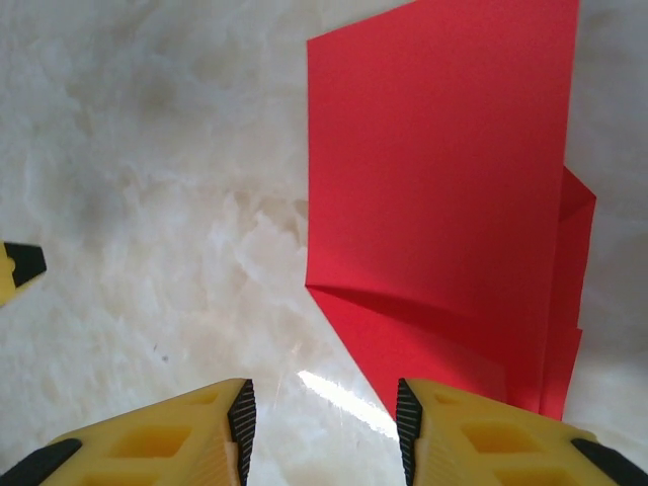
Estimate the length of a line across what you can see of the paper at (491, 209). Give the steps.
True size ~ 10.5 cm
Endpoints: (309, 208), (594, 210)
Size in the image = sqrt((594 - 309)**2 + (210 - 208)**2) = 285 px
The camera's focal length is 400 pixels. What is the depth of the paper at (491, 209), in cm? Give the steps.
Depth = focal length * true size / size in the image = 400 * 10.5 / 285 = 14.7 cm
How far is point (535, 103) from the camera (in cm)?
12.5
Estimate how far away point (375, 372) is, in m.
0.16
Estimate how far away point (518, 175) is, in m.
0.13
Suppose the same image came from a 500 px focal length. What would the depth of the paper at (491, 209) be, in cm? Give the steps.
Depth = focal length * true size / size in the image = 500 * 10.5 / 285 = 18.4 cm
